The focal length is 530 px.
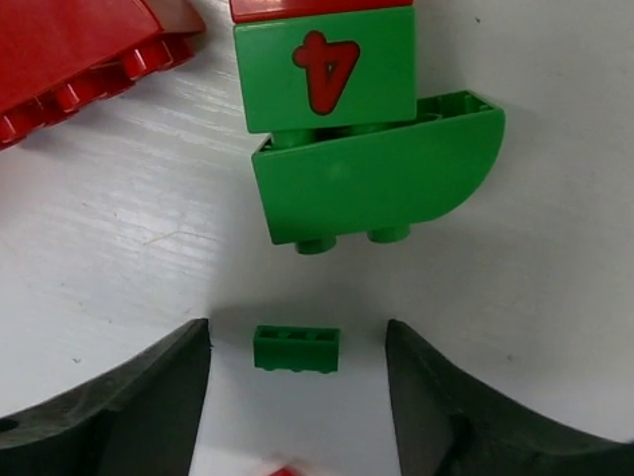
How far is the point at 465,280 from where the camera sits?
0.464 feet

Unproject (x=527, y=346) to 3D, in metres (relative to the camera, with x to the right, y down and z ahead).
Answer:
(0.059, 0.031, 0.147)

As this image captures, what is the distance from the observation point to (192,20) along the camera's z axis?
0.379 ft

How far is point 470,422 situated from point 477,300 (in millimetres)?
71

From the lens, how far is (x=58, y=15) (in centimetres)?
9.6

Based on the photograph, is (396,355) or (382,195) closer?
(382,195)

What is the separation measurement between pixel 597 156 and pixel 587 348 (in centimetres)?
5.5

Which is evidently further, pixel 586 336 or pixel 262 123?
pixel 586 336

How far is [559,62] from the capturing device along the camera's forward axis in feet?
0.40

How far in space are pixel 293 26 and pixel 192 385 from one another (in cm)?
8.6

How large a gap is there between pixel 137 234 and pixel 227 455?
80mm

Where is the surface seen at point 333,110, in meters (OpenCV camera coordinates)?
(0.003, -0.023, 0.098)

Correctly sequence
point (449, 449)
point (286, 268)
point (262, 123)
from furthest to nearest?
point (286, 268) > point (262, 123) > point (449, 449)

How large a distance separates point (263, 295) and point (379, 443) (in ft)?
0.20

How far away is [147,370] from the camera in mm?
102

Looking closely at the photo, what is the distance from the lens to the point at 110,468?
79mm

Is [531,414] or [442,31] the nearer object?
[531,414]

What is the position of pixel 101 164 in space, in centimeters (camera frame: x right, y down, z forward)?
(-5.6, -1.9, 13.7)

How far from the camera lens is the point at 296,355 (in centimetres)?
14.6

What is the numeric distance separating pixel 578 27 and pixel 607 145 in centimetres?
2.8

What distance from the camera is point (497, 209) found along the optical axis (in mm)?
134

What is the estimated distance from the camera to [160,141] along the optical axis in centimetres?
13.4

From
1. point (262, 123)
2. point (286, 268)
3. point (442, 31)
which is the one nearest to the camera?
point (262, 123)
